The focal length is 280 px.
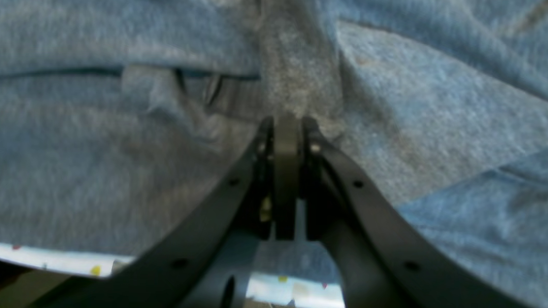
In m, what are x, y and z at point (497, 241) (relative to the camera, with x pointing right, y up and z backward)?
(0.125, -0.049, -0.148)

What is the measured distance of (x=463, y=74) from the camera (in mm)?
144

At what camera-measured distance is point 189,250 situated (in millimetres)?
62

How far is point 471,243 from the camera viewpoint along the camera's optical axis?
5.91 inches

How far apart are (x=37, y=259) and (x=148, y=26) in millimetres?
184

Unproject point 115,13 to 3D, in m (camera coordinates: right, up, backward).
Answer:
(-0.096, 0.086, -0.182)

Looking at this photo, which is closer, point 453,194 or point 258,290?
point 453,194

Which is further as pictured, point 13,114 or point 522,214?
point 13,114

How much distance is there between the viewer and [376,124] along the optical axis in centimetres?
15.0

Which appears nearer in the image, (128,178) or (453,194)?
(453,194)

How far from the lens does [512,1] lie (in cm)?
14.6

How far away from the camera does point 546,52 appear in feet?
0.48

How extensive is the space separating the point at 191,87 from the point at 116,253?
0.13m

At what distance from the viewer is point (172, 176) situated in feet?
0.63

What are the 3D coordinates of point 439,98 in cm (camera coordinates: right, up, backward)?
(8.8, 2.9, -14.5)

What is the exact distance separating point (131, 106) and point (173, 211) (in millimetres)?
73

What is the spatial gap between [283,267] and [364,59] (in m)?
0.13

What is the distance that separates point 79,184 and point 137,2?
12.6 cm

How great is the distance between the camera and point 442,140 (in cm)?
14.3

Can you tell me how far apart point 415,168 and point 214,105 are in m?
0.12

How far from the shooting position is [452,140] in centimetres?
14.2
